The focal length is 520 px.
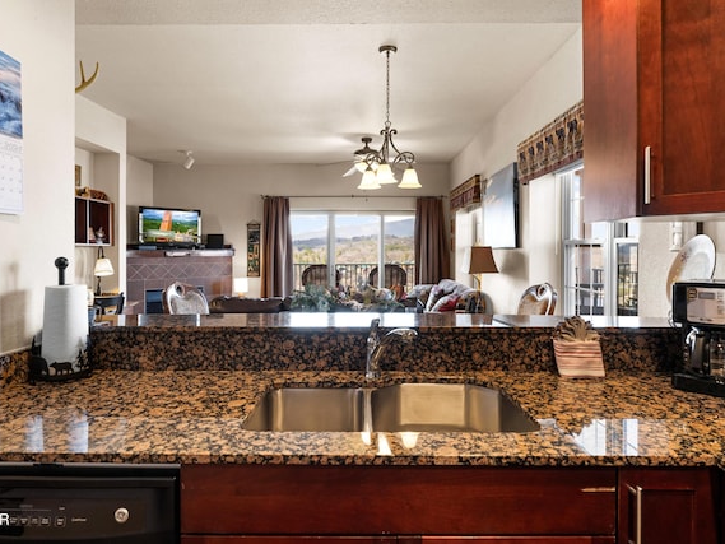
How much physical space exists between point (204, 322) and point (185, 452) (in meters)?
0.74

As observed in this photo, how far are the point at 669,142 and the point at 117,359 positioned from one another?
5.22ft

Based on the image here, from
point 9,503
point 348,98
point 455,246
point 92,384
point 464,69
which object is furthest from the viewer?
point 455,246

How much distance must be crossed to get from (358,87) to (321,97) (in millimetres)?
444

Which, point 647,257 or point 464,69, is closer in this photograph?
point 647,257

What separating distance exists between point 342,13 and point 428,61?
6.48 feet

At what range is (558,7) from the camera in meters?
2.00

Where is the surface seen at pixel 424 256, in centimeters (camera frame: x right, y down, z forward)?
(97, -24, 814)

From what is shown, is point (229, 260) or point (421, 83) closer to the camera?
point (421, 83)

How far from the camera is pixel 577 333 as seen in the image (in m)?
1.51

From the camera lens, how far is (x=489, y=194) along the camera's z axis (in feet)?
17.8

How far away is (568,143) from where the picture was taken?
10.6 feet

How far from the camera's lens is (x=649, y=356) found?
1.56 m

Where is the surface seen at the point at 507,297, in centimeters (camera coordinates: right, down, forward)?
(138, 24, 499)

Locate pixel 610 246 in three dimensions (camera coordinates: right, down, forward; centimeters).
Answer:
(153, -16, 323)

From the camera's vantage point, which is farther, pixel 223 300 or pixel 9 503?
pixel 223 300

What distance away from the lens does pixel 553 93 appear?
373 cm

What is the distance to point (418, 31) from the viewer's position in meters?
3.39

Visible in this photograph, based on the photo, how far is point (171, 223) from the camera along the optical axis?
756 centimetres

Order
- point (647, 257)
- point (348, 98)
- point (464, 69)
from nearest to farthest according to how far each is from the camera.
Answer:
point (647, 257) < point (464, 69) < point (348, 98)

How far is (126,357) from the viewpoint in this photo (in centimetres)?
157

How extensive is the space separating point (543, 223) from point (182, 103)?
3504 millimetres

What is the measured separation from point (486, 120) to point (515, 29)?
221cm
